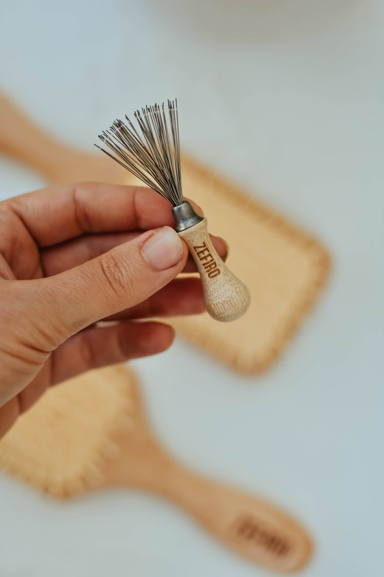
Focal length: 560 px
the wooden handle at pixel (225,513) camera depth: 32.3 centimetres.
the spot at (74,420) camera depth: 33.5 centimetres.
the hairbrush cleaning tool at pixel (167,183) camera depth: 21.3 centimetres.
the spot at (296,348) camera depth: 34.3 centimetres.
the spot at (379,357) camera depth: 33.8 centimetres.
